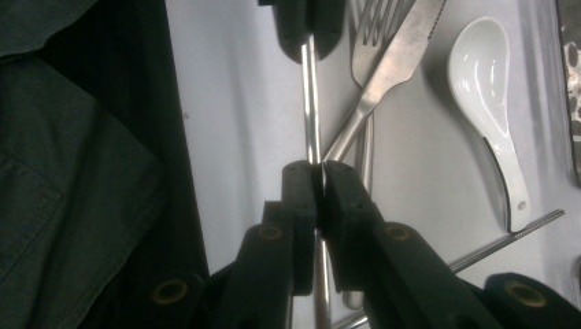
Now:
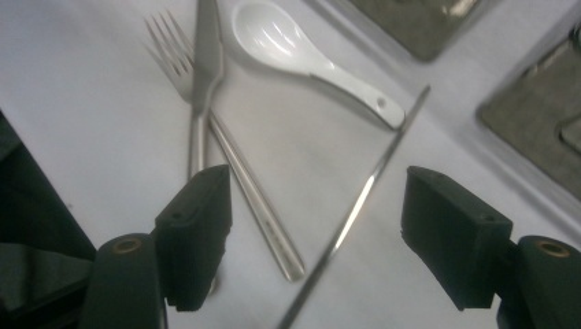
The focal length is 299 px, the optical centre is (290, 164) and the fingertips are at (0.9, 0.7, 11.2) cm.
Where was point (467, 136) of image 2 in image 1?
[556, 273]
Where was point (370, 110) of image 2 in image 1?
[507, 204]
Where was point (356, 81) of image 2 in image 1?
[518, 176]
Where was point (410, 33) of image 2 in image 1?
out of view
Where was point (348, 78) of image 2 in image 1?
[514, 170]
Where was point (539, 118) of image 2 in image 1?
out of view
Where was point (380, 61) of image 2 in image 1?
[542, 156]
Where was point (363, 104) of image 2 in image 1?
[505, 196]
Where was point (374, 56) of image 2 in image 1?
[541, 148]
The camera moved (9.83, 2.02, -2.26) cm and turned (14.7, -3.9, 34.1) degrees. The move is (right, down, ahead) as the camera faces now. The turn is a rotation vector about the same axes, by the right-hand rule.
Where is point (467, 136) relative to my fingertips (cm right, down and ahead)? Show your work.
Match in image 1: (556, 273)
Lens distortion: small
Without the rotation = (556, 273) rotated by (-14.7, 3.9, -34.1) degrees = (654, 167)
Parallax in x = 654 - 467 = 187 px
Pixels from centre = 654 - 290 = 364 px
Depth = (focal length × move right - pixels from centre × move ahead) / parallax = (299 × 9.83 - 364 × (-2.26)) / 187 = (2939.17 - (-822.64)) / 187 = 3761.81 / 187 = 20.1 cm
Right of the camera ≈ 12.1 cm
Down from the camera ≈ -1.9 cm
From the fingertips = (right, down, depth) - fingertips = (12.1, -1.9, 20.1) - (0.9, 0.7, 11.2) = (11.2, -2.6, 8.9) cm
Would closing now pinch that exact spot? no
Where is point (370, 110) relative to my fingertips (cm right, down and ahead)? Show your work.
Match in image 1: (507, 204)
Lens distortion: small
Without the rotation = (507, 204) rotated by (-14.7, 3.9, -34.1) degrees = (548, 138)
Parallax in x = 548 - 370 = 178 px
Pixels from centre = 548 - 290 = 258 px
Depth = (focal length × move right - pixels from centre × move ahead) / parallax = (299 × 9.83 - 258 × (-2.26)) / 178 = (2939.17 - (-583.08)) / 178 = 3522.25 / 178 = 19.8 cm
Right of the camera = (x - centre x) × depth / focal length = (370 - 290) × 19.8 / 299 = 5.3 cm
Down from the camera = (y - centre y) × depth / focal length = (110 - 164) × 19.8 / 299 = -3.6 cm
From the fingertips = (right, down, depth) - fingertips = (5.3, -3.6, 19.8) - (0.9, 0.7, 11.2) = (4.4, -4.3, 8.6) cm
Would closing now pinch that exact spot? no
